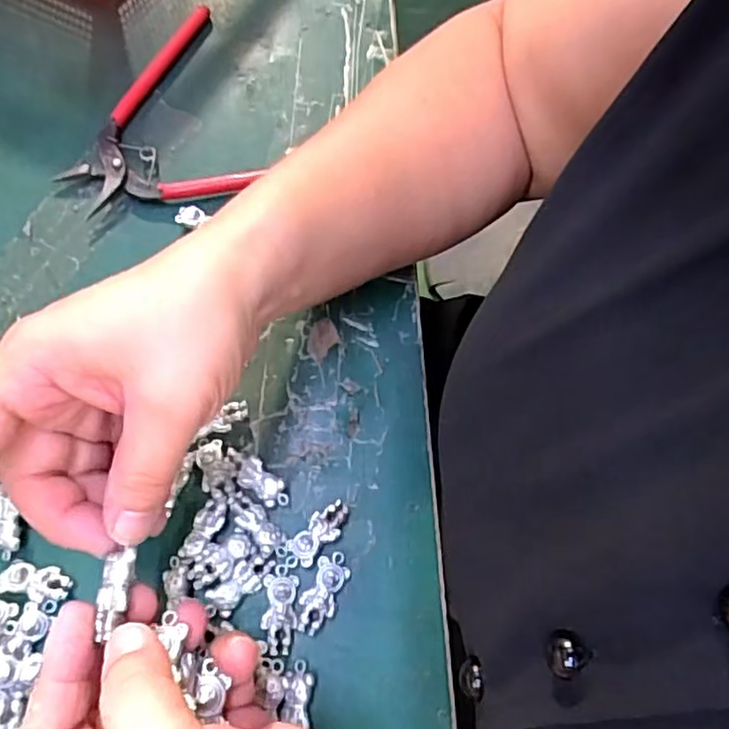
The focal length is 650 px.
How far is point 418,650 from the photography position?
0.868 ft

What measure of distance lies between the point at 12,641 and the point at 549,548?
0.698ft

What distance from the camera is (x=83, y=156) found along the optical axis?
349mm

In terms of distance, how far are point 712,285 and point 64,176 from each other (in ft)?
1.036

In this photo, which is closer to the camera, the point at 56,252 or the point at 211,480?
the point at 211,480

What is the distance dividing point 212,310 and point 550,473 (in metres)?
0.118

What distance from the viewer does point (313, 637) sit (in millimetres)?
263

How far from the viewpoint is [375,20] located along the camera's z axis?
401 millimetres

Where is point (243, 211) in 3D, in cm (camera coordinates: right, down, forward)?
(-4.5, -5.7, 24.1)

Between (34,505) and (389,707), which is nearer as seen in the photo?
(34,505)

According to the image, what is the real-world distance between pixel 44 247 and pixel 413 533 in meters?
0.233

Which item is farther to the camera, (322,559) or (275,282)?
(322,559)

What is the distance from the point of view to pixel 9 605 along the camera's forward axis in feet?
0.851

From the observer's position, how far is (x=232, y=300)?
0.220m

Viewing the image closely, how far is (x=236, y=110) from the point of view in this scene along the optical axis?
368 millimetres

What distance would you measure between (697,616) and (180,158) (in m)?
0.319

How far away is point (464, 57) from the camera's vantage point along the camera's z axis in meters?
0.299

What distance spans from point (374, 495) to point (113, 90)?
0.888ft

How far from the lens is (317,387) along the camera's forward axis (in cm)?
30.5

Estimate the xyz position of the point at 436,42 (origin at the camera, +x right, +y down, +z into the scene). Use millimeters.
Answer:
(35, -154, 310)

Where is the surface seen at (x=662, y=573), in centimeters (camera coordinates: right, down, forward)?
(6.6, 4.6, 14.2)

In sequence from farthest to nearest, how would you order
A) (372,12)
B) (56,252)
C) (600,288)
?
(372,12) → (56,252) → (600,288)

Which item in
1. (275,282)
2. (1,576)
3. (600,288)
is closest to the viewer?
(600,288)
